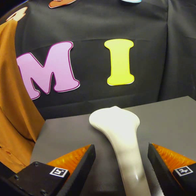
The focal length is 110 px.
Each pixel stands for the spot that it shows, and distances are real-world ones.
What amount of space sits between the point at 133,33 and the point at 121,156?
732mm

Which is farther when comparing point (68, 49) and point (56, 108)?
point (56, 108)

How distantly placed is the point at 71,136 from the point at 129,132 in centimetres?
14.4

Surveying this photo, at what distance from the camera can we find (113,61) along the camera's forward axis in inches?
24.96

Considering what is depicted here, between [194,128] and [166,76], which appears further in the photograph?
[166,76]

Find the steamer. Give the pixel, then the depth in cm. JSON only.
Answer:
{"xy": [122, 144], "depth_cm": 14.7}

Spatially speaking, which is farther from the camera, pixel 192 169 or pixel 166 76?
pixel 166 76

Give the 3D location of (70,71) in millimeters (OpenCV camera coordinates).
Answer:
(-165, -177, 616)

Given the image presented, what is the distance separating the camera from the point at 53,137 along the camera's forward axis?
0.800 ft

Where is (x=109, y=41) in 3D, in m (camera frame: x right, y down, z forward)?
(0.050, -0.389, 0.569)

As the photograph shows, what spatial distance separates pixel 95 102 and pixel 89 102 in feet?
0.143

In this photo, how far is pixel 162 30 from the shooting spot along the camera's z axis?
0.543 metres

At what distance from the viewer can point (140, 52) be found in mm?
623

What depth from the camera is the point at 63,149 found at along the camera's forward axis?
0.678ft

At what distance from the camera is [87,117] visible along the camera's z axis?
0.985ft

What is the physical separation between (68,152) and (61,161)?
0.390 ft

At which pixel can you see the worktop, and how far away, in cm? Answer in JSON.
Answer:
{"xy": [189, 125], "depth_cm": 17.9}

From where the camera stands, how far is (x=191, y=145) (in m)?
0.133

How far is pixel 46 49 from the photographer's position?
0.519 meters
